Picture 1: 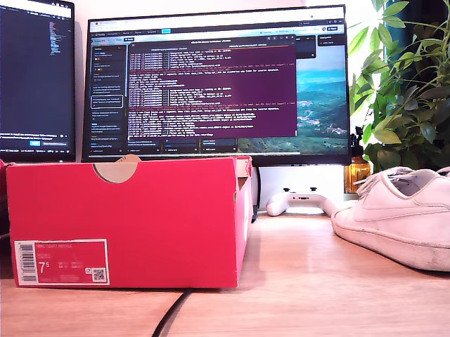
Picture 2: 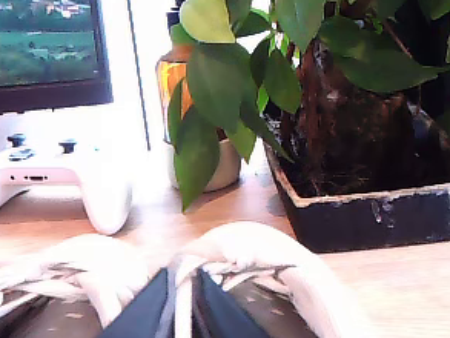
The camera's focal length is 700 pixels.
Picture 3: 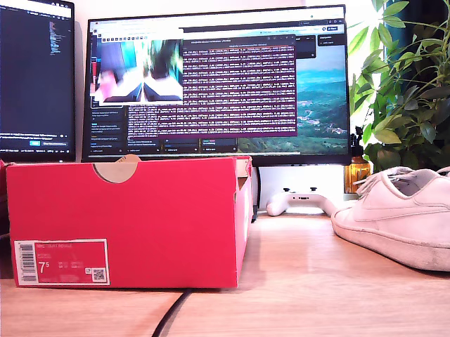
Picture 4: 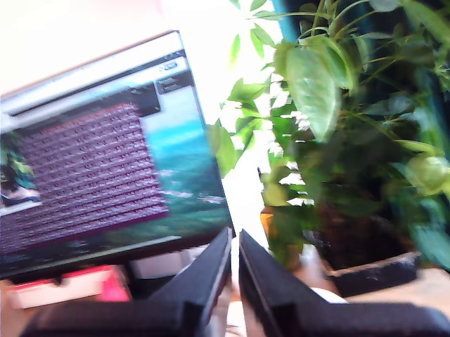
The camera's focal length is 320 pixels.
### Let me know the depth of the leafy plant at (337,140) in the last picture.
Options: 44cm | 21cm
44cm

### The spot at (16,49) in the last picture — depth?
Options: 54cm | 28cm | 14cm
54cm

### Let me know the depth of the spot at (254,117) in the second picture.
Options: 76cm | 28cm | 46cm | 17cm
46cm

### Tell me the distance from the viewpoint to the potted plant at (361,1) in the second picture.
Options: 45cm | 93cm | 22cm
45cm

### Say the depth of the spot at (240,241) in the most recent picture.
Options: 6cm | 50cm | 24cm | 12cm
12cm

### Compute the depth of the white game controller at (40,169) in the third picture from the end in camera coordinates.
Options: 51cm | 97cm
51cm

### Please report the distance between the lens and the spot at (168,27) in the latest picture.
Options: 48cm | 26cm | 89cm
48cm

